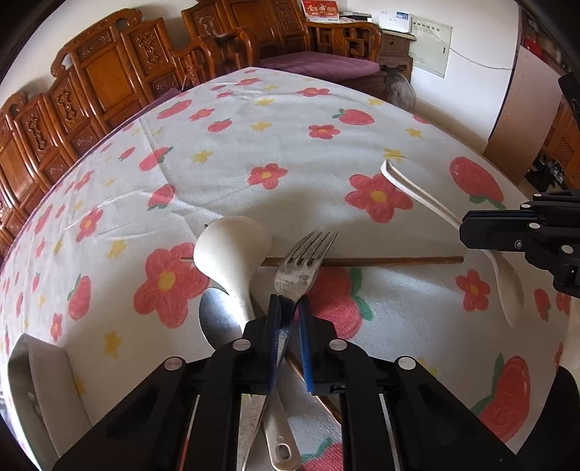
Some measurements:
the white ladle-type spoon located at (232, 257) / the brown chopstick located at (381, 260) distance	96 mm
the brown chopstick located at (381, 260) depth from viewpoint	141 mm
distance the metal spoon located at (217, 319) to the metal fork located at (302, 264)	60 mm
range to the metal spoon located at (217, 319)	119 mm
the white ladle-type spoon located at (232, 257) camera range	128 mm
range the spot at pixel (274, 257) to the spot at pixel (299, 207)	46 mm
the spot at pixel (201, 420) or the metal fork located at (302, 264) nearer camera	the spot at pixel (201, 420)
